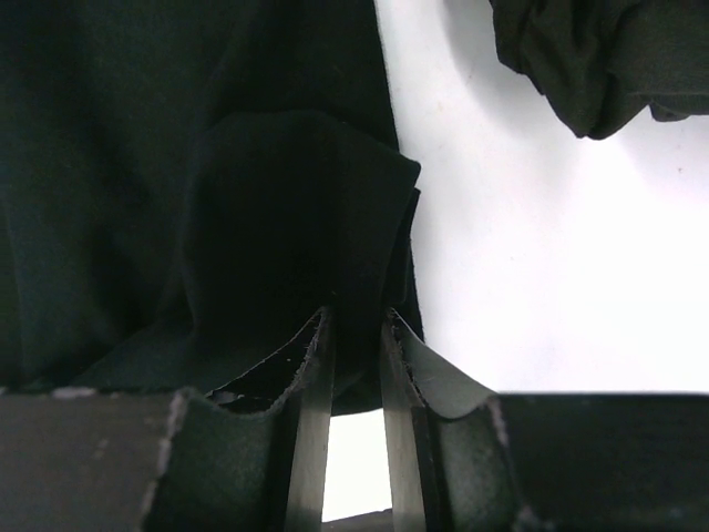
[request] Estimate depth: the spot at <602, 317>. In inches, please. Answer in JSON.
[reply] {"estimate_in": 6.0}
[request] Which has more distance from the camera: the spot at <370, 347> or the spot at <404, 360>? Answer in JSON.
[reply] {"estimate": "spot at <370, 347>"}
[request] Is the spot at <427, 214> less than 10 inches out from the lens? Answer in JSON.
[reply] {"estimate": true}
[request] Give me the range from the camera to the spot at <506, 163>. In inches, please. Answer in JSON.
[reply] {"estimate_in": 5.6}
[request] How far from the camera would you say the spot at <311, 358> is, in inches? Answer in JSON.
[reply] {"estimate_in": 3.9}
[request] The spot at <567, 375> is how far from the camera, in inches? Answer in JSON.
[reply] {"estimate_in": 6.3}
